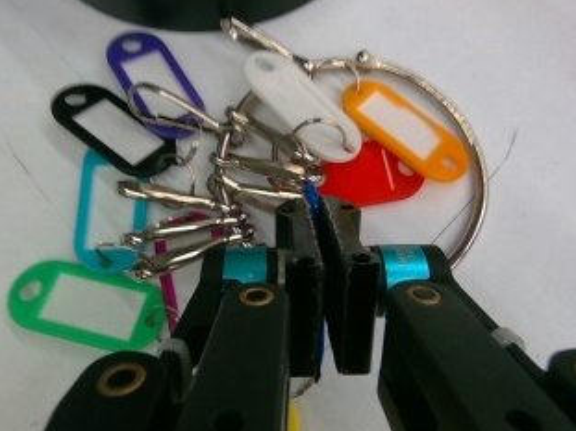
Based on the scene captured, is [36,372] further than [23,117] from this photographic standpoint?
No

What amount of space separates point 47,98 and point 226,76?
0.07 meters

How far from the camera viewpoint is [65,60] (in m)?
0.14

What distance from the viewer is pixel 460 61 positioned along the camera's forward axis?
0.495ft

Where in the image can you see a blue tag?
[310, 197]

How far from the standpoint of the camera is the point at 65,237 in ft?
0.42

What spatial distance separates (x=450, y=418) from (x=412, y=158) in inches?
3.83

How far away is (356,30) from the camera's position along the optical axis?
153 millimetres

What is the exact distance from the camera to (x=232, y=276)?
0.08 m

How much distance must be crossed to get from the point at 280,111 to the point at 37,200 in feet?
0.28

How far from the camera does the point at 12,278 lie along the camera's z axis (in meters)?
0.12

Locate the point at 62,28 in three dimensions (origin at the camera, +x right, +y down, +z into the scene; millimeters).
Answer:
(-86, -71, 149)

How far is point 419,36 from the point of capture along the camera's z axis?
0.15 m

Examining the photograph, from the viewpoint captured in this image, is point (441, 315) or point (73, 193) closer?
point (441, 315)

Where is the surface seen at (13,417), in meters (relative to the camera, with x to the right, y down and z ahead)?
(-0.080, 0.059, 0.114)

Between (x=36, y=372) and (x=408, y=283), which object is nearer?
(x=408, y=283)

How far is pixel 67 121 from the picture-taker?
0.13m

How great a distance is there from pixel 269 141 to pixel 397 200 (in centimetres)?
4.7
